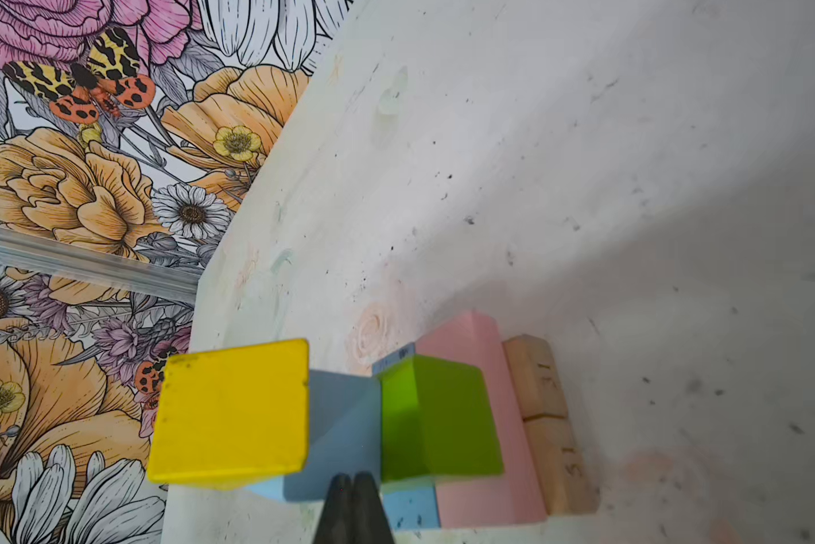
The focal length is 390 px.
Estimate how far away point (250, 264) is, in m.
0.48
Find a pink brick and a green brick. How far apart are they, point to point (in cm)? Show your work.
Pink brick: pixel (482, 502), depth ≈ 11.2 cm
Green brick: pixel (440, 443), depth ≈ 10.0 cm
Offset in the image plane ≈ 2.6 cm
Depth offset = 11.2 − 10.0 = 1.2 cm
Straight-line distance = √(offset in the image plane² + depth offset²) = √(2.6² + 1.2²) = 2.9 cm
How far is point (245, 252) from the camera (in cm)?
51.3
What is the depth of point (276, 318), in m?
0.36
